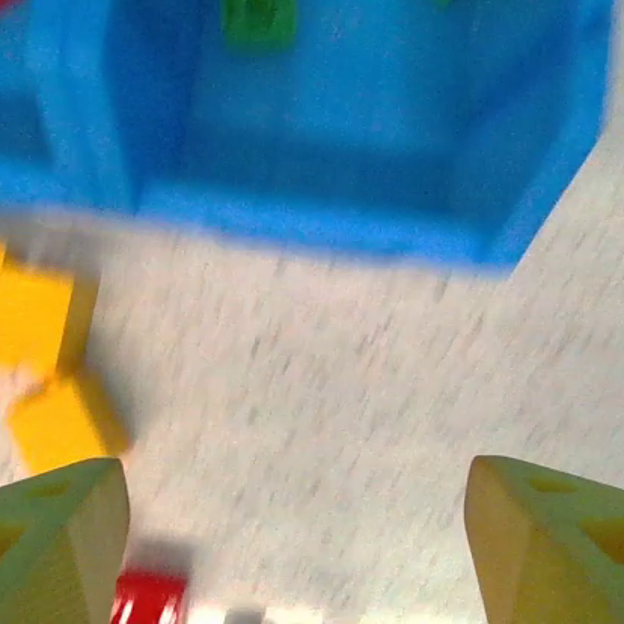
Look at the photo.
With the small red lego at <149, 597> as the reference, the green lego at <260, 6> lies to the right in the picture.
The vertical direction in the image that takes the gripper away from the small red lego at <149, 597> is up.
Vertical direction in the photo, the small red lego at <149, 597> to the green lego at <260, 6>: up.
